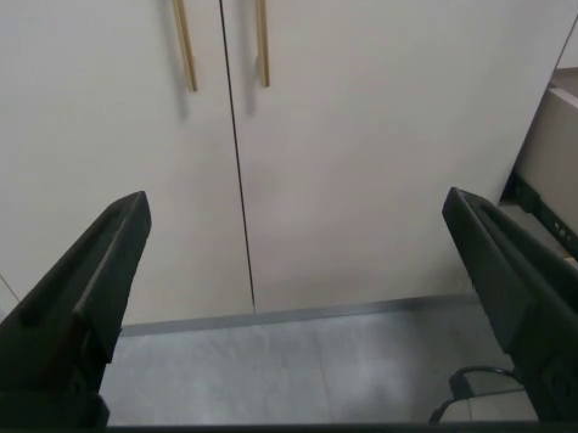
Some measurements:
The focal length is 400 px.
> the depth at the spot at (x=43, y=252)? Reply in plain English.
Its depth is about 58.3 cm.
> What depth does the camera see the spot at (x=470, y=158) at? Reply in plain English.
Around 58.9 cm.
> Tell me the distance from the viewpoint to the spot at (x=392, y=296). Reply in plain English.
Looks like 79.8 cm.
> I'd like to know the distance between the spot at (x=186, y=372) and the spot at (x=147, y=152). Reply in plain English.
I get 50.7 cm.
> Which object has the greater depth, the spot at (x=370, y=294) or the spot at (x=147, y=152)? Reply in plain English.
The spot at (x=370, y=294) is deeper.
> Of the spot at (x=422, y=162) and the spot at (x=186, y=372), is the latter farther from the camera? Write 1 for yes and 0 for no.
1
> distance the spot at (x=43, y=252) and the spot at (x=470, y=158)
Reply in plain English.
Somewhere around 65.8 cm.
